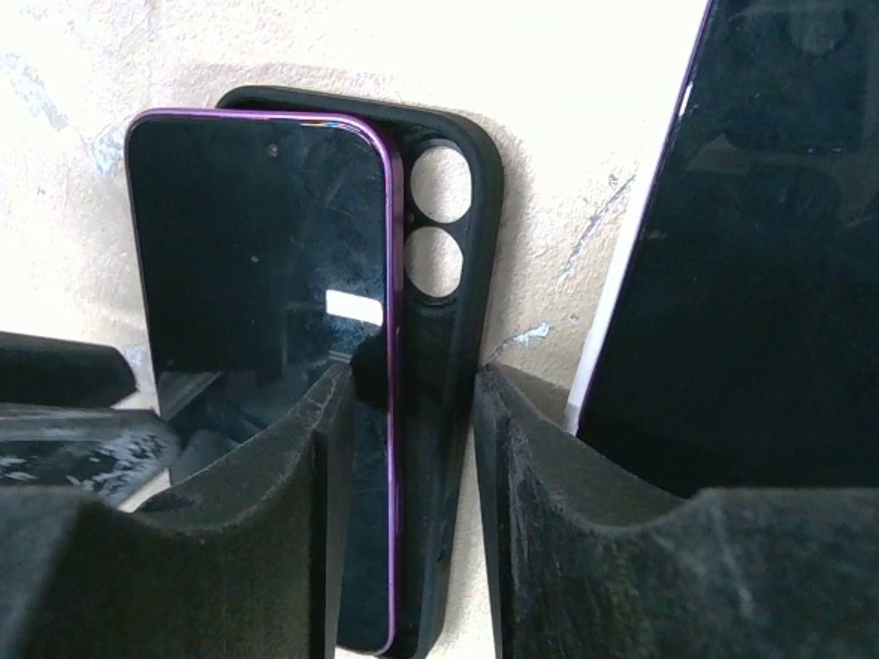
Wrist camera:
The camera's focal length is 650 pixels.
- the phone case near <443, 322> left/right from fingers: Right by 0.6 cm
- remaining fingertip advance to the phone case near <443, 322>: 0.6 cm
